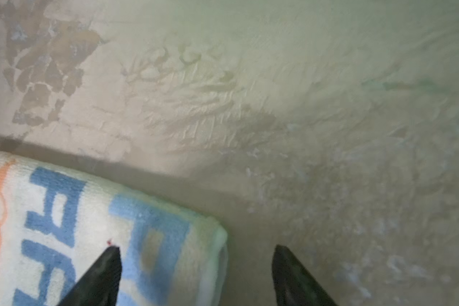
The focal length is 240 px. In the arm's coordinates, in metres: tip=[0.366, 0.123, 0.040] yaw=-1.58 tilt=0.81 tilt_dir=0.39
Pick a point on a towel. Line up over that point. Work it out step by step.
Towel: pixel (9, 223)
Where the gripper would land: (200, 259)
Error right in the image ≈ -0.127 m
Error up in the image ≈ 0.008 m
Image right, in the arm's axes = (cos(yaw), sin(yaw)) = (cos(-1.58), sin(-1.58)) = (-0.009, -1.000)
Image up, in the arm's axes = (-sin(yaw), cos(yaw)) = (1.000, -0.009)
Move = error right · image right + error up · image up = -0.127 · (-0.009, -1.000) + 0.008 · (1.000, -0.009) = (0.009, 0.127) m
Target = tip + move = (0.366, 0.123) + (0.009, 0.127) = (0.375, 0.250) m
Length of the move = √(0.009² + 0.127²) = 0.127 m
Lined up before the move (within 0.02 m)? 0.127 ≥ 0.02, so no
